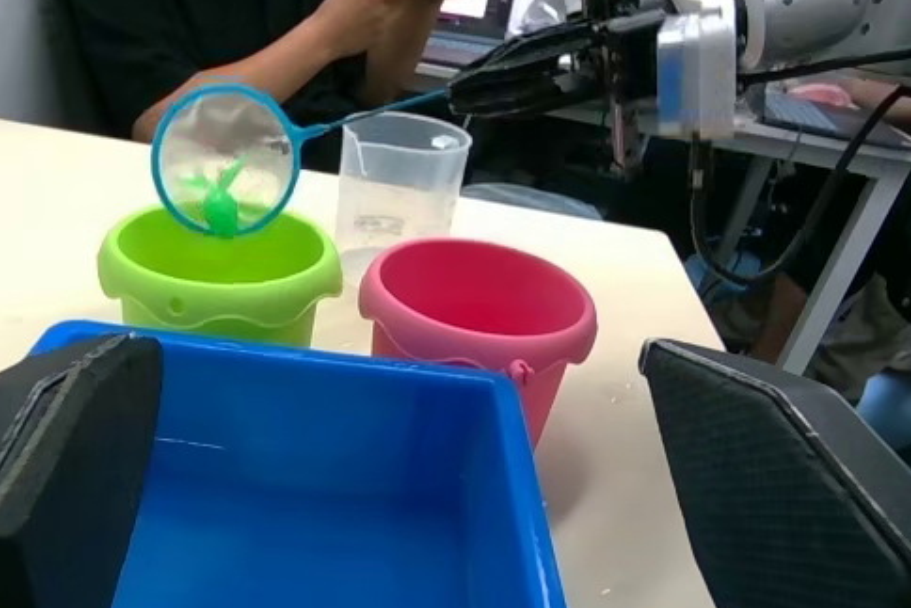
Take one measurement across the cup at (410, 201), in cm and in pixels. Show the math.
Real span ~ 9.0 cm
Edges: (339, 195), (455, 206)
Apparent span = sqrt((455 - 339)**2 + (206 - 195)**2) = 117 px
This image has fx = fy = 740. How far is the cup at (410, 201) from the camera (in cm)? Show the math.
Distance = focal length * real span / apparent span = 740 * 9.0 / 117 = 56.9 cm
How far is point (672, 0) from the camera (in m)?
0.339
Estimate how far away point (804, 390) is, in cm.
7.3
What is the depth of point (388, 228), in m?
0.573
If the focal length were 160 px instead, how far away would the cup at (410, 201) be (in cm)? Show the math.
Distance = focal length * real span / apparent span = 160 * 9.0 / 117 = 12.3 cm
